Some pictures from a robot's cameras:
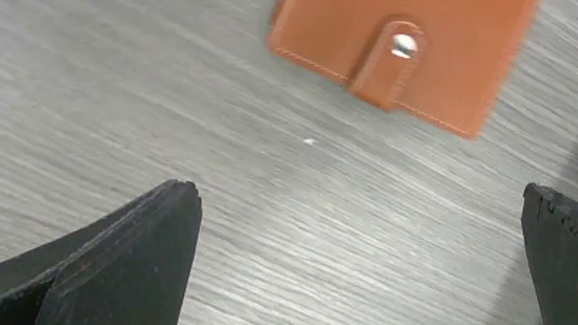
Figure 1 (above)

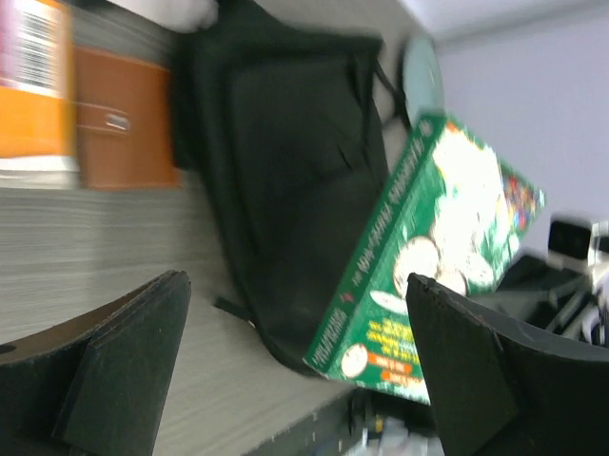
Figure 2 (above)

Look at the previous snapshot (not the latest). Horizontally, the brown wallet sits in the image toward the right.
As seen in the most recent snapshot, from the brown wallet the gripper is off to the right.
